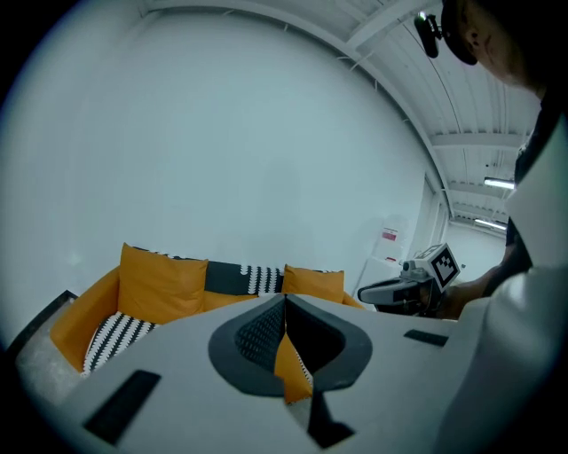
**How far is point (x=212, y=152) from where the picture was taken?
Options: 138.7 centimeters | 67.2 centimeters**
67.2 centimeters

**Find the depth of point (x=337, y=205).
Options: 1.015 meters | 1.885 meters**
1.015 meters

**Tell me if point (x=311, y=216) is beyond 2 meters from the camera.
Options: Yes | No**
No

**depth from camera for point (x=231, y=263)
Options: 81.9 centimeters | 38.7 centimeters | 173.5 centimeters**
81.9 centimeters

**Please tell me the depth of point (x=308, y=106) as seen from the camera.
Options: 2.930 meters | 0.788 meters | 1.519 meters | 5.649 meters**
0.788 meters

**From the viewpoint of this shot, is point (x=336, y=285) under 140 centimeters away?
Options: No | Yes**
Yes

